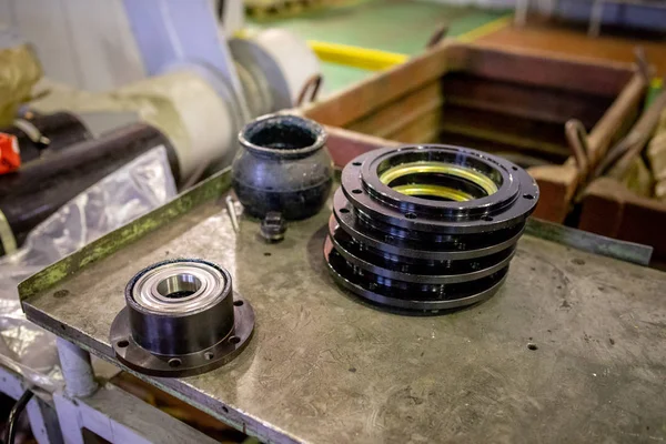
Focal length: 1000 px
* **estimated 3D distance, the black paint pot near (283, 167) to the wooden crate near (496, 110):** 1.21 m.
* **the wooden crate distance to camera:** 2.50 m.
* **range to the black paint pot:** 1.40 m.
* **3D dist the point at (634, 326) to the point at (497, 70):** 1.27 m.
